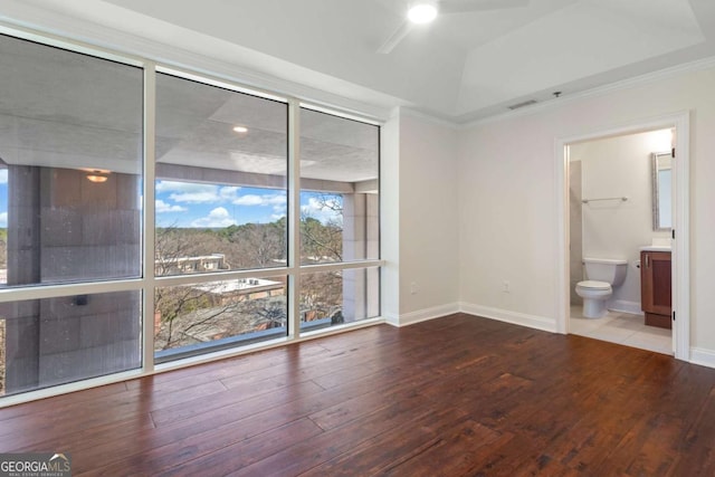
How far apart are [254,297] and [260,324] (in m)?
0.28

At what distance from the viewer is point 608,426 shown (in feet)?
6.72

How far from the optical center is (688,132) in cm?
300

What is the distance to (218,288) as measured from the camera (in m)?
3.21

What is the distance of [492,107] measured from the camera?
13.4ft

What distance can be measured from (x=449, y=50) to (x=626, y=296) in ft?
13.0

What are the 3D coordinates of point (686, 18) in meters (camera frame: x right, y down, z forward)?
(2.34, -1.57, 2.56)

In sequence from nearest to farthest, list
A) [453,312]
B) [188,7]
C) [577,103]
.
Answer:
1. [188,7]
2. [577,103]
3. [453,312]

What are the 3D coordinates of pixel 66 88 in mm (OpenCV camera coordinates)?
(-2050, -1055, 2531)

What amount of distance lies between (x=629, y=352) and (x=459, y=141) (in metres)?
3.01

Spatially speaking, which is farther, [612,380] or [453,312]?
[453,312]

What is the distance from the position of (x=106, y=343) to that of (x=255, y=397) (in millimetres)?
1253

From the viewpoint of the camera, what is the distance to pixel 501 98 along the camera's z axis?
3865 millimetres

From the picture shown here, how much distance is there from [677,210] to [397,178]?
2559 millimetres

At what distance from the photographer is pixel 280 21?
106 inches

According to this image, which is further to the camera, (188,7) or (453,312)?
(453,312)

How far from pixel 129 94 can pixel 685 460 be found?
4.13 metres

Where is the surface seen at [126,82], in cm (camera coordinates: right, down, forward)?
(-176, -120, 275)

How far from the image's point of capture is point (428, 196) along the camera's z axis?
14.6ft

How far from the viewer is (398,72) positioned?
351 centimetres

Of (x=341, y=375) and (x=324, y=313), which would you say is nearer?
(x=341, y=375)

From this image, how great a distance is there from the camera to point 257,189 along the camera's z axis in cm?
340

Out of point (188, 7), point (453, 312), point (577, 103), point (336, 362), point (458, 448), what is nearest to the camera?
point (458, 448)
